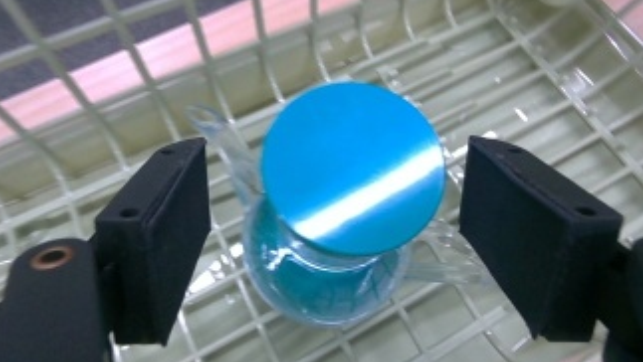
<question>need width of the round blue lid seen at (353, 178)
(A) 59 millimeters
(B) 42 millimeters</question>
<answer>(B) 42 millimeters</answer>
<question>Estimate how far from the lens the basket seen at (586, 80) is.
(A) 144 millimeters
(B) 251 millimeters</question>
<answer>(B) 251 millimeters</answer>
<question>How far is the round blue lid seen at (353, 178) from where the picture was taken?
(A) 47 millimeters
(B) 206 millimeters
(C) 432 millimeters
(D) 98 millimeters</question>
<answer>(D) 98 millimeters</answer>
